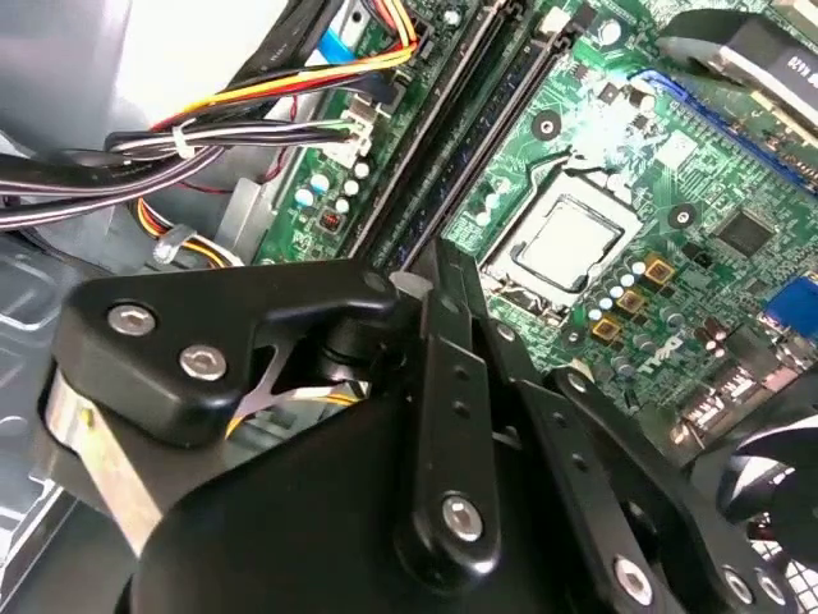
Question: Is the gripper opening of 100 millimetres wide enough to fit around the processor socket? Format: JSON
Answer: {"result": true}

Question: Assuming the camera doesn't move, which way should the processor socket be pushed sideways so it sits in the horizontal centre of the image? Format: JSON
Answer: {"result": "left"}

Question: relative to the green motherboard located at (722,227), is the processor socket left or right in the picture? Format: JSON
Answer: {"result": "left"}

